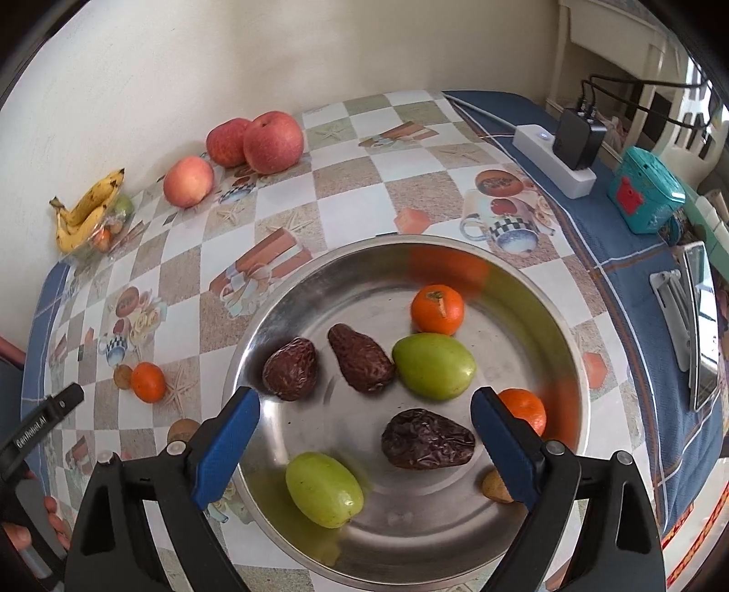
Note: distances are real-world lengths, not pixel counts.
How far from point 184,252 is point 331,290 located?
196mm

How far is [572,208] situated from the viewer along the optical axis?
22.5 cm

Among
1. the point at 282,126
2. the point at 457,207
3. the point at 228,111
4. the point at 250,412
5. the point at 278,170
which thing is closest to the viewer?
the point at 250,412

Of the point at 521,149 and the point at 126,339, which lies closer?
the point at 126,339

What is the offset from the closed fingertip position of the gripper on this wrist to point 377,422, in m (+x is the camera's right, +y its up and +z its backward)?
(0.009, -0.037, -0.047)

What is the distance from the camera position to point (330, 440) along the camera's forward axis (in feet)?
0.57

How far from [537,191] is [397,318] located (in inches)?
7.88

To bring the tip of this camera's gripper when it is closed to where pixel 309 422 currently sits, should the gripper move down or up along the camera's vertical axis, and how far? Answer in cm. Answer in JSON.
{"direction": "down", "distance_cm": 4.0}

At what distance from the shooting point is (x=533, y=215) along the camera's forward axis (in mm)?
218

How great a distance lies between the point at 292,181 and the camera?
0.28 m

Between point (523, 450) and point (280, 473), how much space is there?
0.514 feet

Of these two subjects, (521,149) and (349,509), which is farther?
(521,149)

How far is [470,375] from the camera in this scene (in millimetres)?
151

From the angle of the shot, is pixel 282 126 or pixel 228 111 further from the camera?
pixel 228 111

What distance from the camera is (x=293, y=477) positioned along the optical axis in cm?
13.8

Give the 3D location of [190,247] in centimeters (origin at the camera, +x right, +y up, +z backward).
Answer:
(-19.3, 7.3, -26.5)

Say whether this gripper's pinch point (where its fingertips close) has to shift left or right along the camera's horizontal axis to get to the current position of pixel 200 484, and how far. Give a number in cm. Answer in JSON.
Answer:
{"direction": "left", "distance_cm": 4.5}

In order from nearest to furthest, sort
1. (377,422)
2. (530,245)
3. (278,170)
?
(377,422)
(530,245)
(278,170)

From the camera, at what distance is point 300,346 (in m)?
0.18

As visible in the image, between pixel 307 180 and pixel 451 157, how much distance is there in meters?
0.16

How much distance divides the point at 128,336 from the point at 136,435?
0.381 feet

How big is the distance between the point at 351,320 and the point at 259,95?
1.324 feet

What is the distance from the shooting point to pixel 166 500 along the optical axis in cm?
4.4

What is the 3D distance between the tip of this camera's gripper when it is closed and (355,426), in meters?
0.06

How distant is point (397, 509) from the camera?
14.9cm

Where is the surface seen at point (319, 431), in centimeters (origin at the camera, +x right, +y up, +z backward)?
(-3.0, -8.1, -17.9)

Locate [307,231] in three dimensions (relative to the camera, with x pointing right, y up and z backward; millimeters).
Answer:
(-50, 74, -243)
